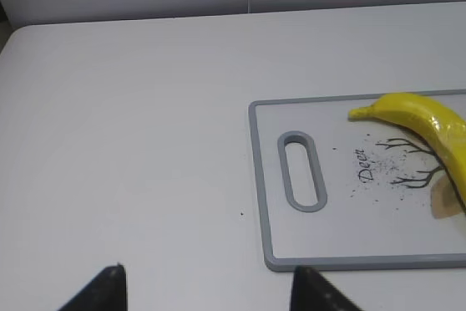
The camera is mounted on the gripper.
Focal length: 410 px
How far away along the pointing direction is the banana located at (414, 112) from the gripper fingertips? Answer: 33.4 centimeters
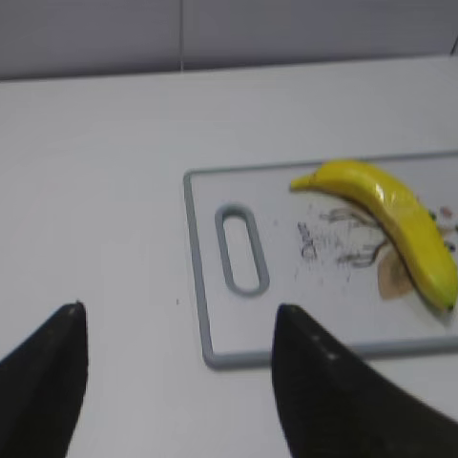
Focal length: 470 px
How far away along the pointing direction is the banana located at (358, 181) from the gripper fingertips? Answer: 34.2 centimeters
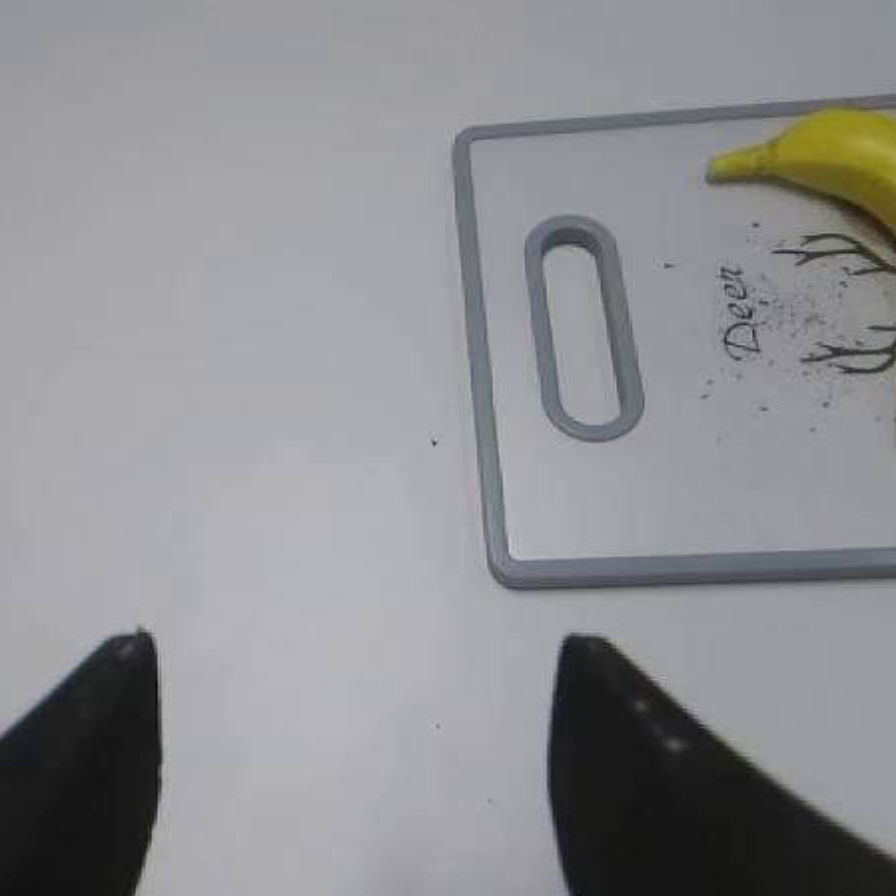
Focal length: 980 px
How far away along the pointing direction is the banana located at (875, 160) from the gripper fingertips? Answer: 31.7 centimeters
